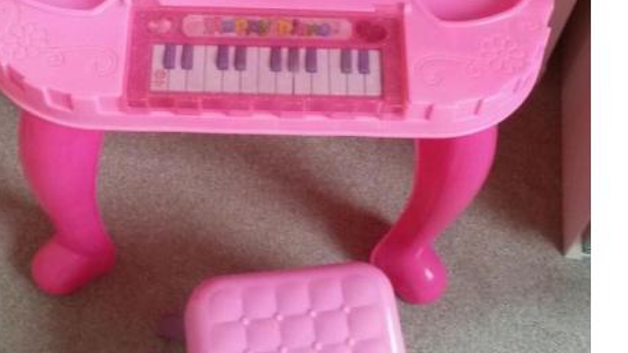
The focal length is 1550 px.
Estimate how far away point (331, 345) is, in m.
1.282
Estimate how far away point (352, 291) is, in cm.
130.7
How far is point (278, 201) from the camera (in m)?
1.616
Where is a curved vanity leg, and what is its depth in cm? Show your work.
Position in the image: (66, 202)
Edge pixels: (54, 122), (77, 289)
Size in the image = √((77 - 54)² + (289 - 122)²) = 169 px
Actual size ≈ 15.1 cm
Depth = focal length · actual size / size in the image = 1550 · 15.1 / 169 = 138.5 cm
